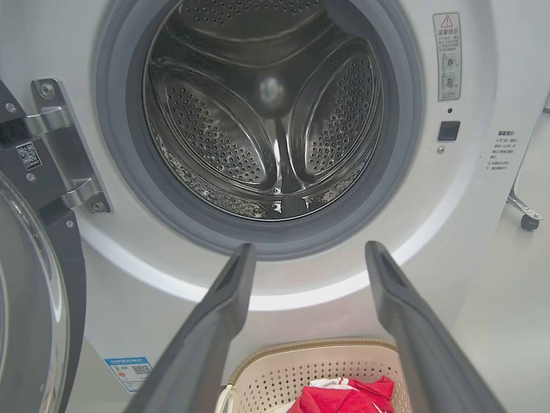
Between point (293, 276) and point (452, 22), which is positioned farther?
point (293, 276)

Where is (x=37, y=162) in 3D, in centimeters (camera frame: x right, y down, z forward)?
(-21.0, -3.9, 26.5)

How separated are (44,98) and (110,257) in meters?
0.188

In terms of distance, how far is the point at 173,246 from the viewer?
0.375 m

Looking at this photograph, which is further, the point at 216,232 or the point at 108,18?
the point at 216,232

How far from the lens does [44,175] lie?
10.68 inches

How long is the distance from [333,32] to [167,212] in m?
0.280

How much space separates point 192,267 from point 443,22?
0.395 meters

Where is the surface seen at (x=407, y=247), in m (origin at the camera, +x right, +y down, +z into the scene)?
(0.180, 0.056, 0.360)

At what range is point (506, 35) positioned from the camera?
23.8 cm

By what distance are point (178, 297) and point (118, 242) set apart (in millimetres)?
112

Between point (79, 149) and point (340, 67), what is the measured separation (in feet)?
0.958

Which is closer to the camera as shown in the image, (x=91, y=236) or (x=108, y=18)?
(x=108, y=18)

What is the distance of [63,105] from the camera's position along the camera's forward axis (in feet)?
0.943

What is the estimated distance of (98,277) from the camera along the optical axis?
15.33 inches

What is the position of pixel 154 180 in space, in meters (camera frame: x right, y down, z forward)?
(-0.137, -0.029, 0.338)

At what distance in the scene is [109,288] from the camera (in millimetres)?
400

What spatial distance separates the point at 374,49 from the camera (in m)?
0.279

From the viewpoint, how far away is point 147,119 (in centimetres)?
33.9

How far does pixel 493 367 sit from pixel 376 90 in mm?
685

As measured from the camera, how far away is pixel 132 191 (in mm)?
342
